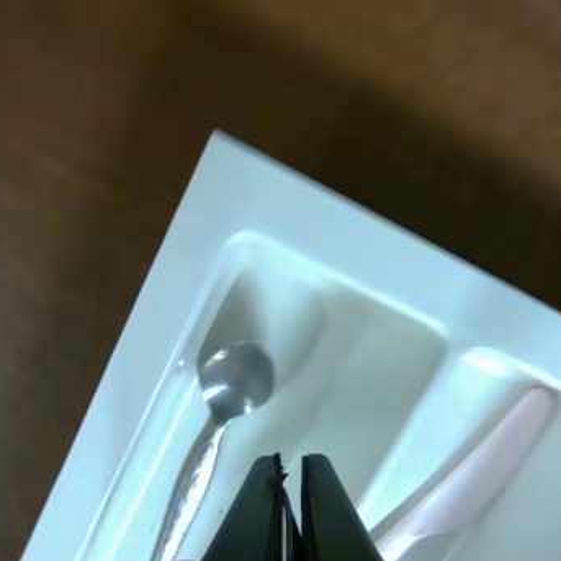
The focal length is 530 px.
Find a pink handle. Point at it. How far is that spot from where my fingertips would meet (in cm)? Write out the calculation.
Where the fingertips would meet: pixel (292, 483), depth ~ 9.5 cm
Pink handle: pixel (476, 466), depth ~ 22.0 cm
Ahead = object depth - fingertip depth = 22.0 - 9.5 = 12.5 cm
Right of the fingertips ~ 7.5 cm
Down from the fingertips ~ 3.7 cm
Total distance = sqrt(ahead**2 + right**2 + down**2) = sqrt(12.5**2 + 7.5**2 + 3.7**2) = 15.0 cm
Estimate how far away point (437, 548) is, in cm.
23.0
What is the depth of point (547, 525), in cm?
19.8
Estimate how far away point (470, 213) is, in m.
0.20
